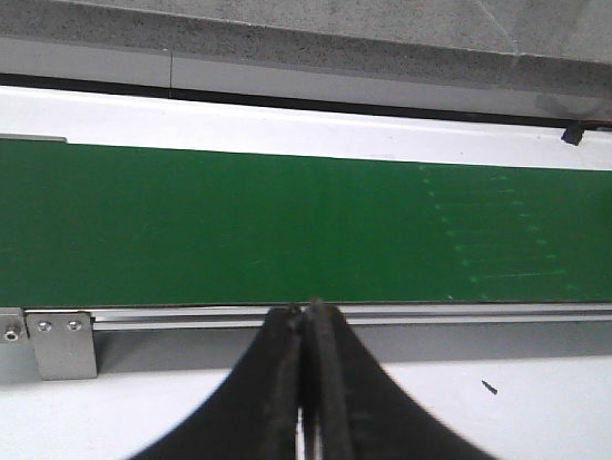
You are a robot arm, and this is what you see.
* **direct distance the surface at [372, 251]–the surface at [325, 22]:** 29.1 cm
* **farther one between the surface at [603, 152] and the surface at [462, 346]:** The surface at [603, 152]
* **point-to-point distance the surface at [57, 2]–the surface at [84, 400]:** 35.4 cm
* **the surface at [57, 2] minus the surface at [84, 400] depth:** 14.7 cm
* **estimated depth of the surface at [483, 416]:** 38.8 cm
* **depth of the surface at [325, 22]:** 56.0 cm
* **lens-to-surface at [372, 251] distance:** 38.2 cm
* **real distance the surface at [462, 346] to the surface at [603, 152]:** 40.1 cm
